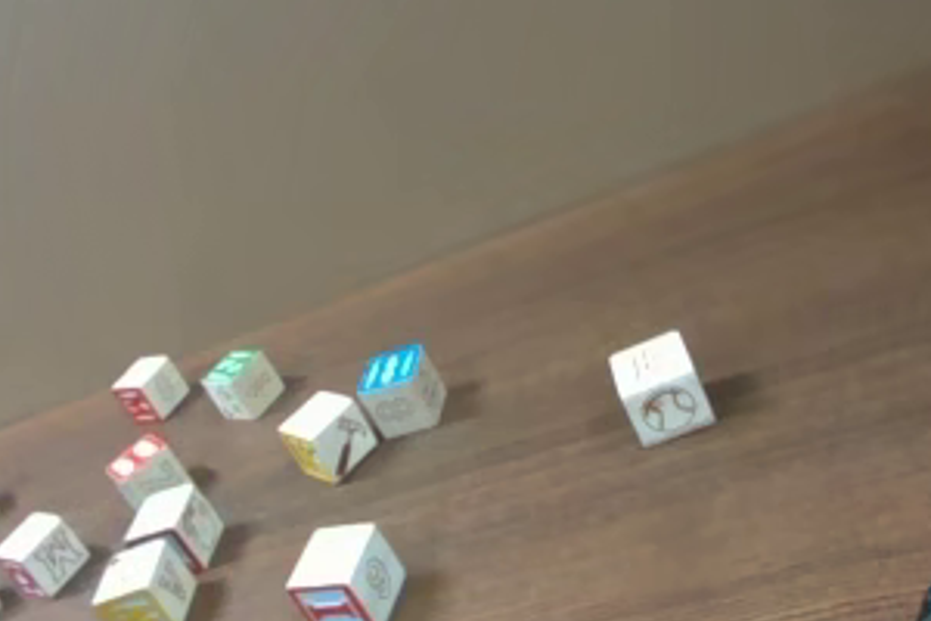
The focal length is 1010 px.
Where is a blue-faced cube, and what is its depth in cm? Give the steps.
Location: (401, 389)
Opposite edges: (383, 355), (420, 430)
Apparent size = √((420 - 383)² + (430 - 355)²) = 84 px
Real size ≈ 4.0 cm
Distance from the camera = focal length × real size / apparent size = 1010 × 4.0 / 84 = 48.1 cm
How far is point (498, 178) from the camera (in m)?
0.630
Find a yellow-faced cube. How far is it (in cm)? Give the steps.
Location: (144, 591)
Opposite edges: (101, 616), (187, 573)
Apparent size = √((187 - 101)² + (616 - 573)²) = 96 px
Real size ≈ 3.9 cm
Distance from the camera = focal length × real size / apparent size = 1010 × 3.9 / 96 = 41.0 cm
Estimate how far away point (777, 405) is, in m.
0.383
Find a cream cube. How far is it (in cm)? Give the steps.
Location: (346, 585)
Opposite edges: (290, 582), (401, 582)
Apparent size = 401 - 290 = 111 px
Real size ≈ 4.2 cm
Distance from the camera = focal length × real size / apparent size = 1010 × 4.2 / 111 = 38.2 cm
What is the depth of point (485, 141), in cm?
61.9
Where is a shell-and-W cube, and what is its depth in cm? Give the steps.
Location: (330, 439)
Opposite edges: (298, 466), (357, 407)
Apparent size = √((357 - 298)² + (466 - 407)²) = 83 px
Real size ≈ 4.0 cm
Distance from the camera = focal length × real size / apparent size = 1010 × 4.0 / 83 = 48.7 cm
